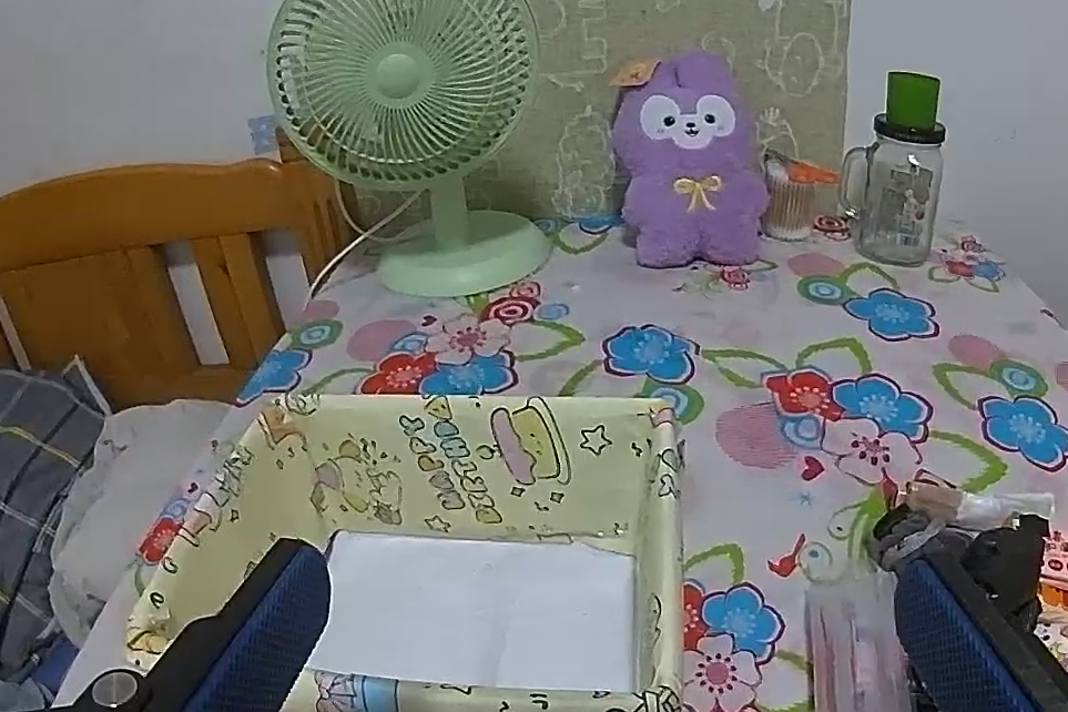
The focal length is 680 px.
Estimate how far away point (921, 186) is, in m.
0.597
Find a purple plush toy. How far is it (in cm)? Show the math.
Pixel: (684, 128)
Opposite edges: (627, 170), (755, 152)
Size in pixels = √((755 - 627)² + (170 - 152)²) = 129 px
Physical size ≈ 12.7 cm
Distance from the camera = focal length × physical size / size in pixels = 680 × 12.7 / 129 = 66.9 cm
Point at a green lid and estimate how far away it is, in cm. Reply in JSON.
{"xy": [912, 98], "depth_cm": 56.2}
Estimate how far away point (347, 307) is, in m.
0.605
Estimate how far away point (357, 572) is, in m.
0.330
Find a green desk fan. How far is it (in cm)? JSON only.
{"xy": [407, 43], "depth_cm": 45.4}
